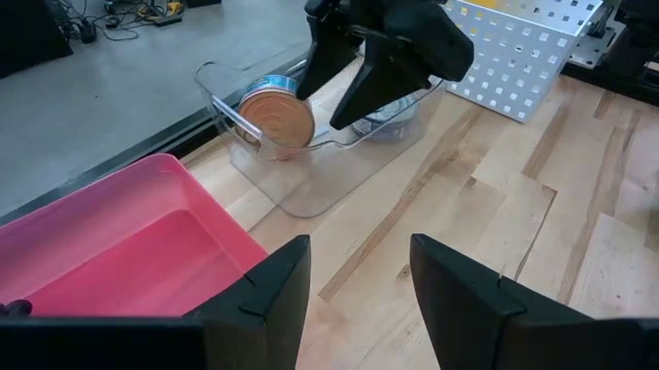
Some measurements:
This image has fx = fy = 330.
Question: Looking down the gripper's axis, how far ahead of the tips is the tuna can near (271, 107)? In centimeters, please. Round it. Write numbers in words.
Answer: Twenty-three centimetres

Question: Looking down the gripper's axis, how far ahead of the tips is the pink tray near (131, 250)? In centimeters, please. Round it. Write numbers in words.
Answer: Seventeen centimetres

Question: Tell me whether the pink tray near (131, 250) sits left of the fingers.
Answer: Yes

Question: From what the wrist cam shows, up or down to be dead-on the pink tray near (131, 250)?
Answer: Down

